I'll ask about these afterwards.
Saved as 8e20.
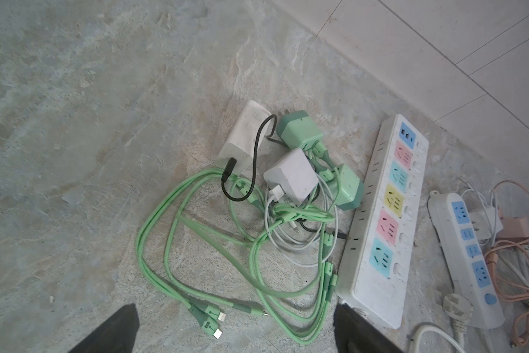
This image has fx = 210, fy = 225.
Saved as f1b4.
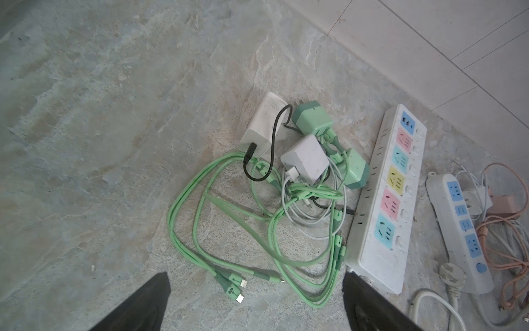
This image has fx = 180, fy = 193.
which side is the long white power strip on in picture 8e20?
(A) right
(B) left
(A) right
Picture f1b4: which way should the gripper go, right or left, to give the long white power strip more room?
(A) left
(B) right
(A) left
